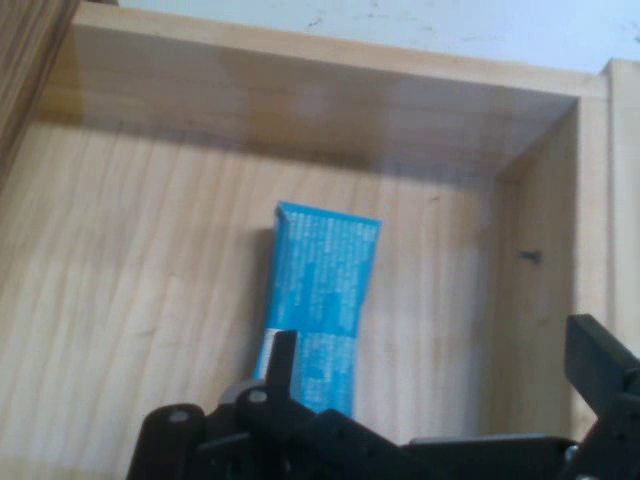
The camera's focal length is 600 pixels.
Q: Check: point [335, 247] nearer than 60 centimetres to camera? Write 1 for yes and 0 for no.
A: 1
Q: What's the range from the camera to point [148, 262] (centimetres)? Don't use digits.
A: thirty-five centimetres
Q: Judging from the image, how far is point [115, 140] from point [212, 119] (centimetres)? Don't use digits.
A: six centimetres
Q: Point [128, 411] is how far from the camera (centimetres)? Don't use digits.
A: thirty-two centimetres
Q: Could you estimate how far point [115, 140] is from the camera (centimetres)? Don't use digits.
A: thirty-eight centimetres
